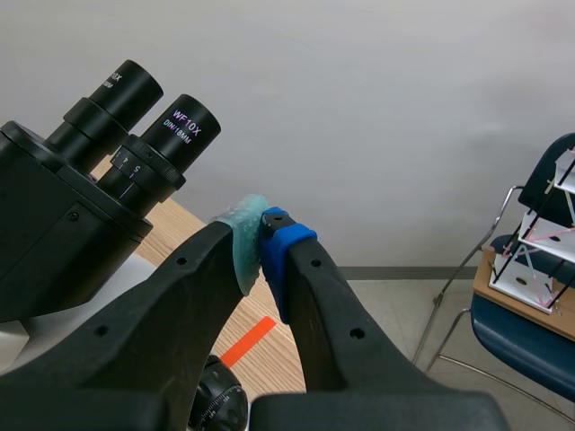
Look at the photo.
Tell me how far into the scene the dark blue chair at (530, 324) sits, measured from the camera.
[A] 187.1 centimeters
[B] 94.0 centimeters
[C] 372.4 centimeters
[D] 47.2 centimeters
B
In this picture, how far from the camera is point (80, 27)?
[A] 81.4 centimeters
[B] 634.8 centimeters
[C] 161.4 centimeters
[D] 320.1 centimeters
A
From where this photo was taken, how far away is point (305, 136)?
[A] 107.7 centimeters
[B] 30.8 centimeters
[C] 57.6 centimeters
A
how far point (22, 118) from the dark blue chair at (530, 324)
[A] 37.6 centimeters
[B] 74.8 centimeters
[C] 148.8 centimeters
C
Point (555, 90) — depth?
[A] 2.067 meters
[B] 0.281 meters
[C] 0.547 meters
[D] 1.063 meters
D
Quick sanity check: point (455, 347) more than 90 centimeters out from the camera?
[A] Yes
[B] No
A
